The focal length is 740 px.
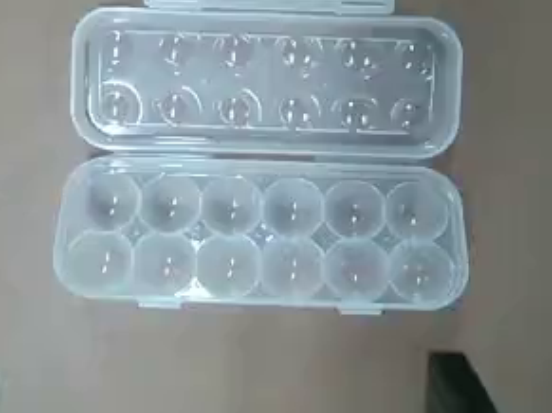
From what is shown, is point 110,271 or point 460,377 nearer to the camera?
point 460,377

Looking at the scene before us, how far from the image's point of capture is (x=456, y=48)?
565 millimetres

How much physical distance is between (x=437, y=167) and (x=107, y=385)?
0.324 metres

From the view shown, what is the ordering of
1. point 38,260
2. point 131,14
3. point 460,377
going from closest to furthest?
point 460,377 → point 131,14 → point 38,260

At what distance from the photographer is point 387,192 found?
22.87 inches

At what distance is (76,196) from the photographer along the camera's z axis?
0.573m

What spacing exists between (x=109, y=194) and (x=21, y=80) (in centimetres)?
11.7

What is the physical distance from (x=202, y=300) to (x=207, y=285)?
0.012 m

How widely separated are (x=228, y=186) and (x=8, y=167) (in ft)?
0.593

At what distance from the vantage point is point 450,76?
1.877 ft

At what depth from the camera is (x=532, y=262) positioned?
611mm

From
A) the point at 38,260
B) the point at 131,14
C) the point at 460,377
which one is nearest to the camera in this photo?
the point at 460,377

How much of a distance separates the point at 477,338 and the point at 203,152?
0.269 m

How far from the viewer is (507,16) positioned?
0.578m

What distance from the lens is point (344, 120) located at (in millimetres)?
585

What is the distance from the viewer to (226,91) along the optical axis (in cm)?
58.0

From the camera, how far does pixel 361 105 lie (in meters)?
0.583

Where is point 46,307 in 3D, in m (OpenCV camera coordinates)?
(-0.189, 0.083, 0.611)

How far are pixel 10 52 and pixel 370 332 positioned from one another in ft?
1.212

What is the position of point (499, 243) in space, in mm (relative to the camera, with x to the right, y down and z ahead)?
(181, 29, 608)

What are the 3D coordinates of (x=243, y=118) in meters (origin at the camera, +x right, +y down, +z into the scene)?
(-0.026, -0.071, 0.584)

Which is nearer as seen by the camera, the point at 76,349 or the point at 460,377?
the point at 460,377
